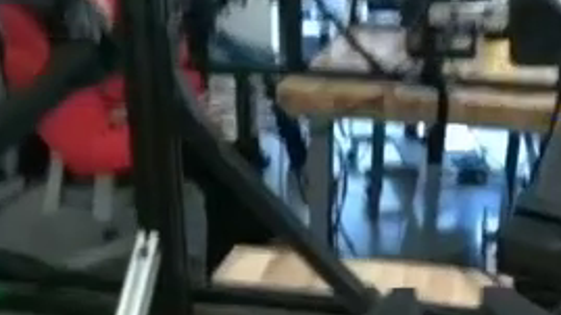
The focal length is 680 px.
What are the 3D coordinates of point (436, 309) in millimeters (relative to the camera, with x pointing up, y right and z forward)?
(-154, 158, 665)

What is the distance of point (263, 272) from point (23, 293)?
24.8 centimetres

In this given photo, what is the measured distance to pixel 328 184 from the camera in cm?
171.5

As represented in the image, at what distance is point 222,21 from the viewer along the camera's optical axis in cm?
189.3

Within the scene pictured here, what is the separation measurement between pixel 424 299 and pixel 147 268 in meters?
0.279

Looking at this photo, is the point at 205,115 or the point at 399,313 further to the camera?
the point at 205,115

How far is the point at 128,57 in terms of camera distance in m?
0.614

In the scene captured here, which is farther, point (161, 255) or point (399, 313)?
point (161, 255)

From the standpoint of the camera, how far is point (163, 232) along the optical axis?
0.656 metres

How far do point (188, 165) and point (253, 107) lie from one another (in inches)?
46.56

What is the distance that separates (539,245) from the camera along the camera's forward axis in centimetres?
55.8

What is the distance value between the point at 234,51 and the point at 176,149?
1296 millimetres

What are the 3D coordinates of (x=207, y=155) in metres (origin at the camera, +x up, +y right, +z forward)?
(0.001, -0.062, 0.626)

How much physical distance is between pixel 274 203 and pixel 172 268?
12.5 centimetres

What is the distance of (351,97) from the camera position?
5.280 feet

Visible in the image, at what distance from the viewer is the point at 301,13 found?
224.8 centimetres

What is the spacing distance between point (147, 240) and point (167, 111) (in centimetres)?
12.6

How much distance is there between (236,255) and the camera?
2.728ft

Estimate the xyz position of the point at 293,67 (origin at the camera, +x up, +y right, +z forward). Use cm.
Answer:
(23.2, 4.0, 181.6)

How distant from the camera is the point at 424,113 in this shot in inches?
61.15
